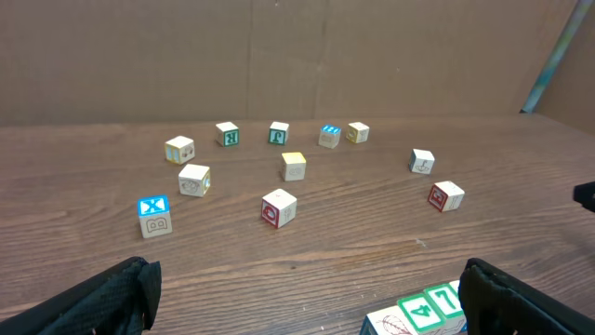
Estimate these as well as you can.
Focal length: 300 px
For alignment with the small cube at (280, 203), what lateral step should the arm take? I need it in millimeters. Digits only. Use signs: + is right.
-21
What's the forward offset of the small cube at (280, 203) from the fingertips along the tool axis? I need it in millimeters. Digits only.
227
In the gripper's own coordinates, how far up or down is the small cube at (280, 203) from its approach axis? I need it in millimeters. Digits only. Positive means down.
118
